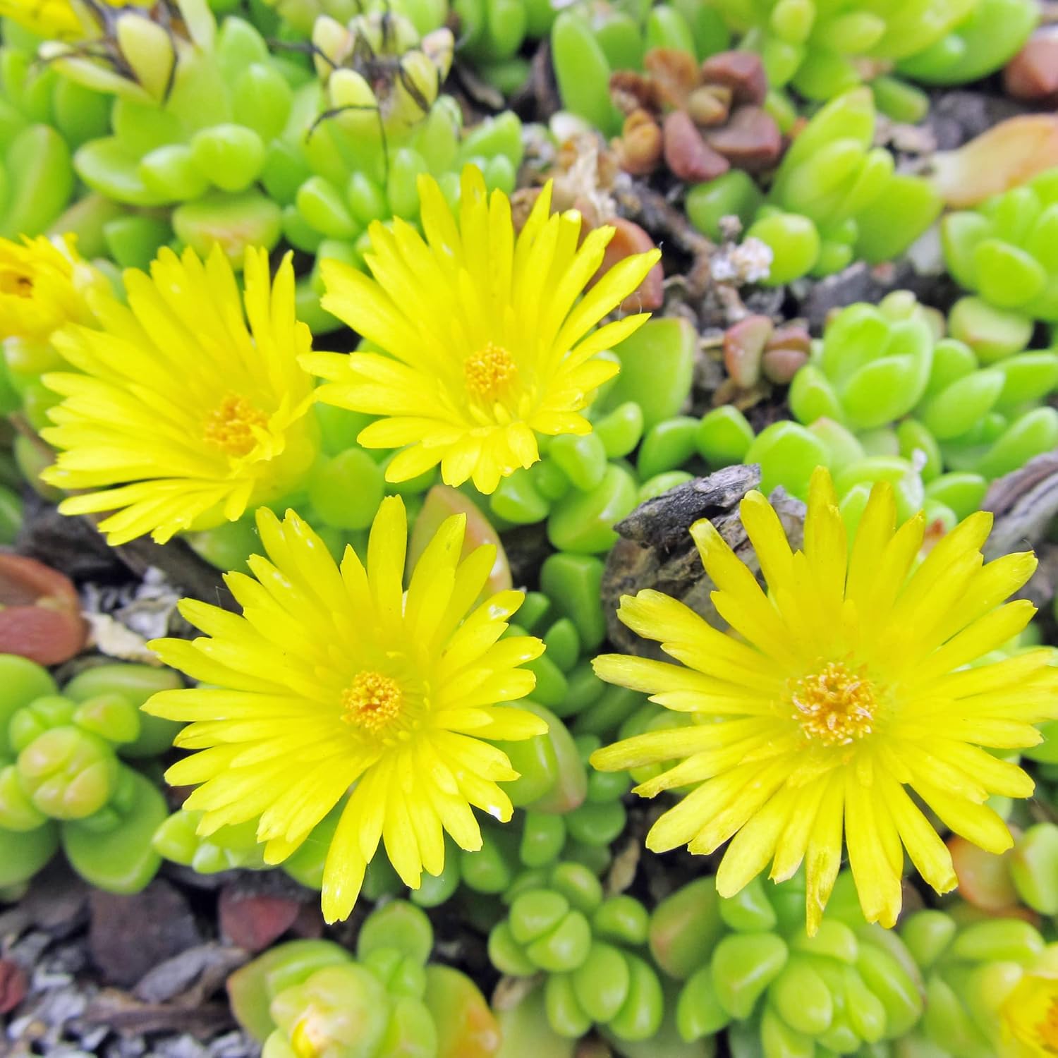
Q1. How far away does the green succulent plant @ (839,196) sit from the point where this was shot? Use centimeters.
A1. 13.1

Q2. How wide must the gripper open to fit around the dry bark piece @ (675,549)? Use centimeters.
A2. 1.5

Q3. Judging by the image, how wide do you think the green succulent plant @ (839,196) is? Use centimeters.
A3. 1.8

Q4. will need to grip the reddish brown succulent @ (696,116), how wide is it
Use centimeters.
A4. 1.5

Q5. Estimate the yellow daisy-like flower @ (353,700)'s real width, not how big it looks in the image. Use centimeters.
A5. 2.9

